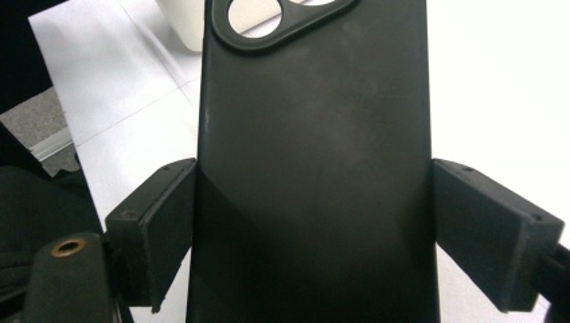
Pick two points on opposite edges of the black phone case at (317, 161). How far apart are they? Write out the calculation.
Physical span ≈ 6.4 cm
Endpoints: (198, 161), (429, 161)
Span in the image = 429 − 198 = 231 px
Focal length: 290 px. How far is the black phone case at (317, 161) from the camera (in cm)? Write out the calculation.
Distance from the camera = focal length × physical span / span in the image = 290 × 6.4 / 231 = 8.0 cm
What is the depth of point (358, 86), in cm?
8.2
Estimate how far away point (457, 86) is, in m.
0.24
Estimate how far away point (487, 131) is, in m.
0.22
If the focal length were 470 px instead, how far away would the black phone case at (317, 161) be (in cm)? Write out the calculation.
Distance from the camera = focal length × physical span / span in the image = 470 × 6.4 / 231 = 13.0 cm
